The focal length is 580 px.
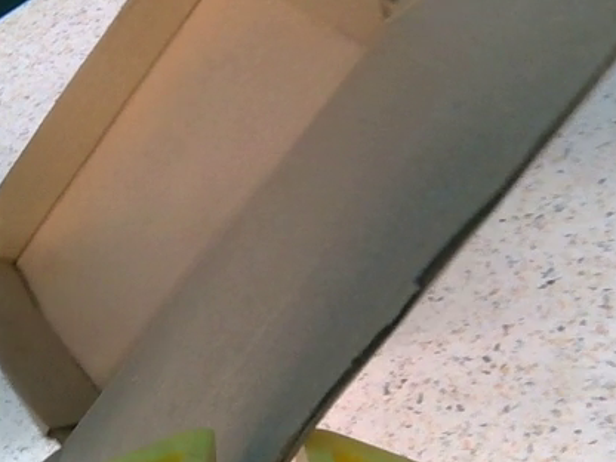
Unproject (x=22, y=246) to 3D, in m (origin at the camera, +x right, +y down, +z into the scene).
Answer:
(-0.214, 0.012, 0.415)

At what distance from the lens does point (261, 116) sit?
0.350 meters

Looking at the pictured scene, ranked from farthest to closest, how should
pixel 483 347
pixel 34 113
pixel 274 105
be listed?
1. pixel 34 113
2. pixel 274 105
3. pixel 483 347

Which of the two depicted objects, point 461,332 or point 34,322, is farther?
point 34,322

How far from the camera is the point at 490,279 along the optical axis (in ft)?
0.899

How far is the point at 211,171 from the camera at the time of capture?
35.6 centimetres

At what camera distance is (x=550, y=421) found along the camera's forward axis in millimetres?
248

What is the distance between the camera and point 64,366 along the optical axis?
0.356 metres

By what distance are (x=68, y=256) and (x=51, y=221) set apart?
0.122 ft

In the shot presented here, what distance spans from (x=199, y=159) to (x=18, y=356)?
0.552 feet

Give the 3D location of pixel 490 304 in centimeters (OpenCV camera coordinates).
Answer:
(8.2, 3.3, 27.1)

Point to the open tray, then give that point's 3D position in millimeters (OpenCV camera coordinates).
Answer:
(171, 163), at (-89, -44, 372)

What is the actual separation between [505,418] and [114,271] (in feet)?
0.810

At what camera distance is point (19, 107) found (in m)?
0.466

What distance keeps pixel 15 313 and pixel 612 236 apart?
1.155ft

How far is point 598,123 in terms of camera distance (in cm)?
27.3

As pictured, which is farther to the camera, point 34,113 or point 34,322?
point 34,113

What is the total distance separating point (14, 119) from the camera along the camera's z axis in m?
0.465
